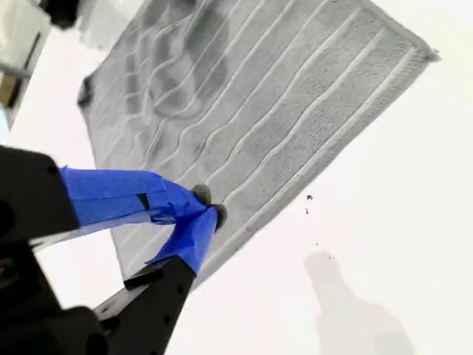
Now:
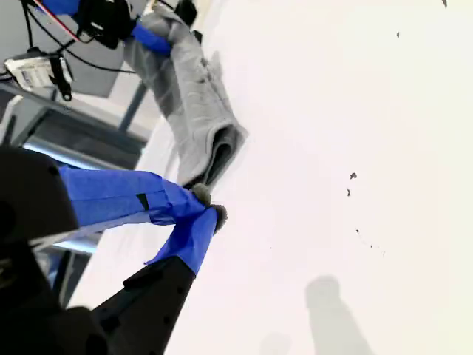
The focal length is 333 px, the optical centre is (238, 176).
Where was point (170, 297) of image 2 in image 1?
on the gripper
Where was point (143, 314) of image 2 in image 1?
on the gripper
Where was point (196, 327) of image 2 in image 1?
hidden
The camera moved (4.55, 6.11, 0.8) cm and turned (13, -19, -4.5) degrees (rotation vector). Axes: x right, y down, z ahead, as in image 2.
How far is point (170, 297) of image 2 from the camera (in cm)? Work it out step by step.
Same point in image 1: it moves with the camera, so can't triangulate
Estimated depth ≈ 9.3 cm
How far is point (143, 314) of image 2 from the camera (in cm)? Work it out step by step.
Same point in image 1: it moves with the camera, so can't triangulate
Estimated depth ≈ 8.3 cm
